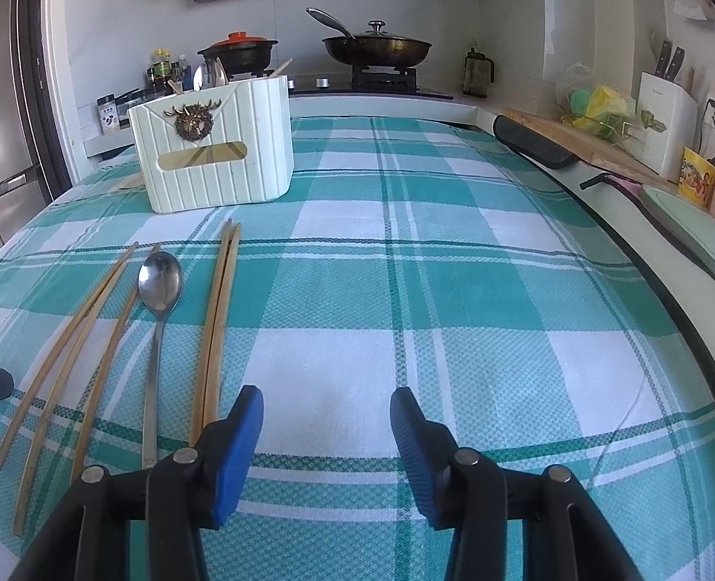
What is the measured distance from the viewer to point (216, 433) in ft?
0.263

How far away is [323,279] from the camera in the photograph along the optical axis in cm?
21.8

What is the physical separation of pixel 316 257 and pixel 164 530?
0.680 feet

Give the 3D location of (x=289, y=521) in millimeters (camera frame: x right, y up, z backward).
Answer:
(-24, -89, -101)

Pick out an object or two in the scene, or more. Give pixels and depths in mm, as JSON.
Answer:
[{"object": "teal-and-white checked tablecloth", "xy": [437, 268], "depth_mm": 231}]

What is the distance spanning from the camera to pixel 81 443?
0.107 meters

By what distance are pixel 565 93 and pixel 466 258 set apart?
766 mm

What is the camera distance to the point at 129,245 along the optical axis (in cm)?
25.7

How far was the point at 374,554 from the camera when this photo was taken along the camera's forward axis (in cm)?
9.2

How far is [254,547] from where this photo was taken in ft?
0.296

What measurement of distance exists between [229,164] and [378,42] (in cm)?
69.0

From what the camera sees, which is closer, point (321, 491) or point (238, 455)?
point (238, 455)

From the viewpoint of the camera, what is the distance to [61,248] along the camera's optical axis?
0.259m

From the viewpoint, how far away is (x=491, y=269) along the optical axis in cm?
23.3

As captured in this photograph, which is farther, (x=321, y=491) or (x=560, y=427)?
(x=560, y=427)

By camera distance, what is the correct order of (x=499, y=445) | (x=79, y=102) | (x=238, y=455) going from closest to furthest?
1. (x=238, y=455)
2. (x=499, y=445)
3. (x=79, y=102)

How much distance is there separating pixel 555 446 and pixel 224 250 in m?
0.255

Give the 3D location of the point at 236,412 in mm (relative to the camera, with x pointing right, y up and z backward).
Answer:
(-37, -38, -92)
